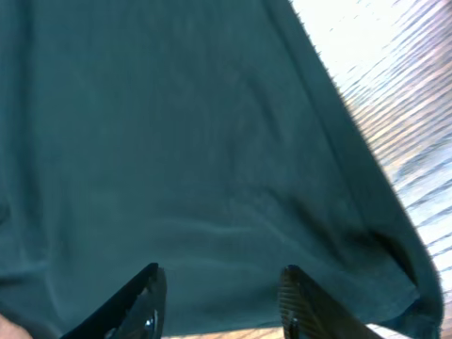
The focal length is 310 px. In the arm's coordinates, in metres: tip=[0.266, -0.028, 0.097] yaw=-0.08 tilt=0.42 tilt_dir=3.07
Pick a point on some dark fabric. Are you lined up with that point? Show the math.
Dark fabric: at (143, 140)
Going straight down, the gripper lands at: (294, 158)
Error right in the image ≈ -0.113 m
Error up in the image ≈ -0.006 m (measured in the arm's xy plane; from this camera angle, the point appears above the landing spot)
Image right, in the arm's axes = (cos(yaw), sin(yaw)) = (cos(-0.08), sin(-0.08)) = (0.997, -0.080)
Image up, in the arm's axes = (-sin(yaw), cos(yaw)) = (0.080, 0.997)
Move = error right × image right + error up × image up = -0.113 × (0.997, -0.080) + (-0.006) × (0.080, 0.997) = (-0.113, 0.003) m
Target = tip + move = (0.266, -0.028) + (-0.113, 0.003) = (0.153, -0.025) m
Distance to move = √((-0.113)² + 0.003²) = 0.113 m
Lined up (within 0.02 m)? 0.113 ≥ 0.02, so no
